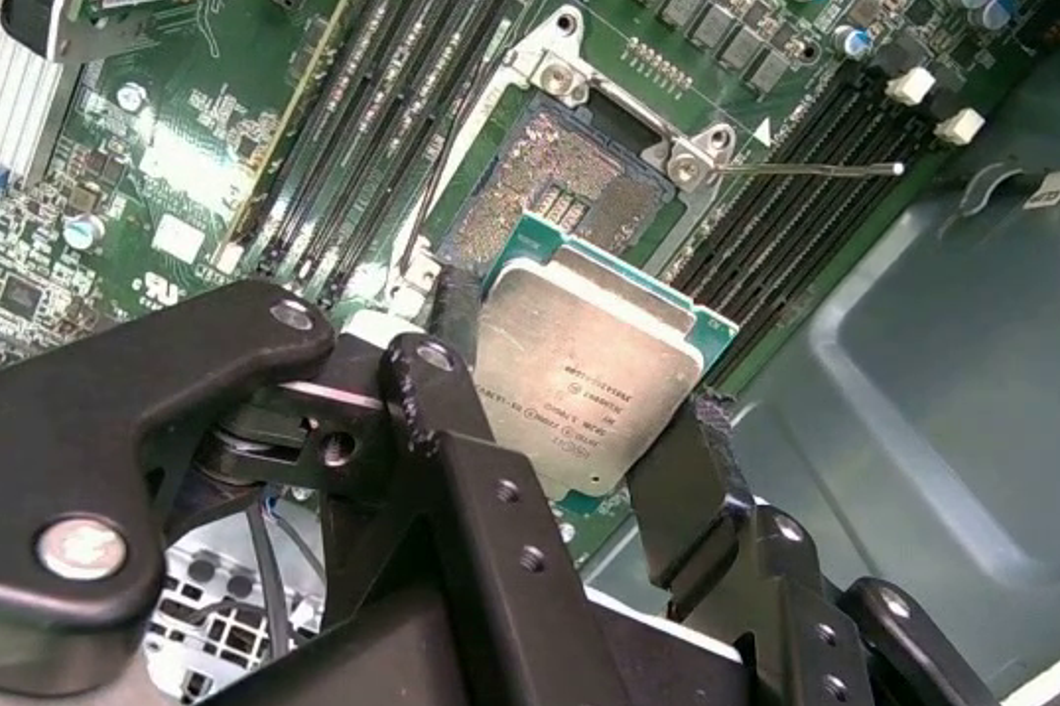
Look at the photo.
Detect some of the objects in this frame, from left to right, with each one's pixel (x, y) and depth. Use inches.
- black cable: [272, 588], 10.0 in
- metal CPU socket: [584, 357], 5.6 in

